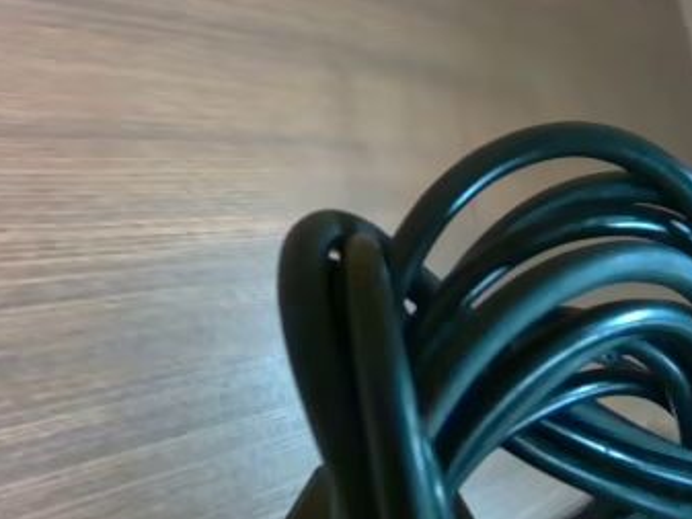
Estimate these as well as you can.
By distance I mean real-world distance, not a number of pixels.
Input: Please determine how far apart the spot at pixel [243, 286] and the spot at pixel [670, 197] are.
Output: 23.3 cm.
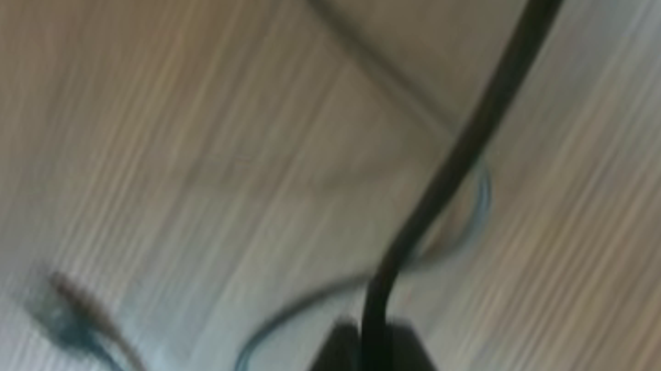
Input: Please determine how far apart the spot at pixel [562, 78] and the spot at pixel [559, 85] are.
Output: 0.3 cm.
